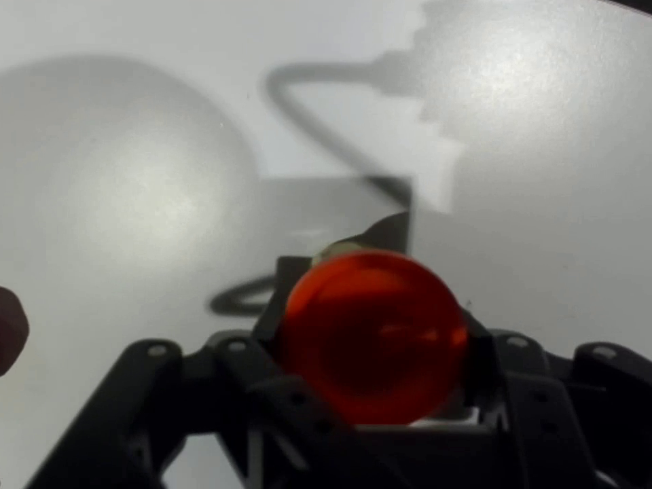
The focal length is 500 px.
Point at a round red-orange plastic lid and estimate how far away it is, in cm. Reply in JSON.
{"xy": [373, 335], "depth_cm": 14.0}
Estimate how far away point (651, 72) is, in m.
0.17
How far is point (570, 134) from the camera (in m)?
0.17
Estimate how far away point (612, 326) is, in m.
0.18
